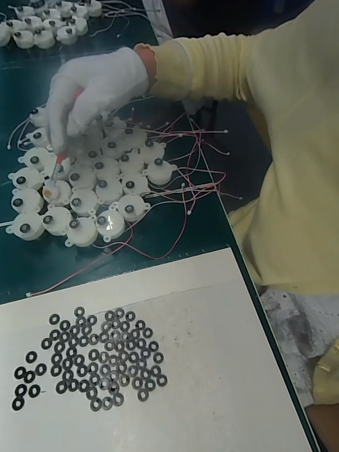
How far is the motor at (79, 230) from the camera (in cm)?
29.7
